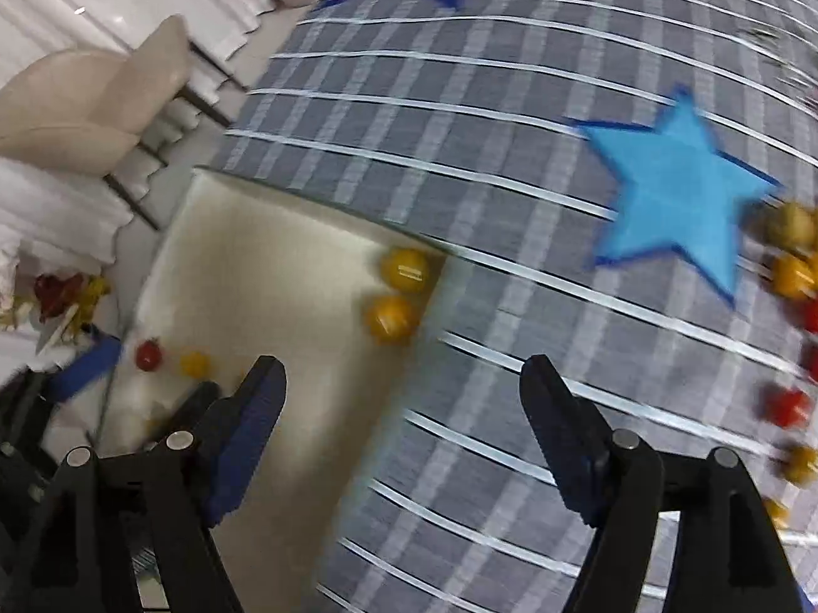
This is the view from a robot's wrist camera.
> In a Cartesian frame with y pointing up over the image, would subtracting the y of the light-blue star from the y of the yellow fruit at pixel (196,364) give a negative or positive number?
negative
> Answer false or true: the yellow cherry tomato at pixel (405,265) is to the left of the light-blue star.
true
> Which direction would be a mistaken instruction for sliding from the yellow cherry tomato at pixel (405,265) over to the yellow fruit at pixel (196,364) in this image, right or left?
right
> After rotating the image 180 degrees, is the light-blue star on the left or right of the yellow fruit at pixel (196,364)?
left
